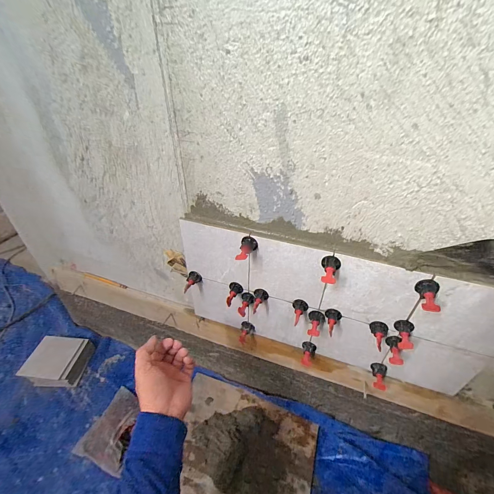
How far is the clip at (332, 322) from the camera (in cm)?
52.1
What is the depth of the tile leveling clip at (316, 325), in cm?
53.8
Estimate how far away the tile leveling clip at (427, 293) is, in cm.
41.1
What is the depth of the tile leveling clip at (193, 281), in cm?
59.3
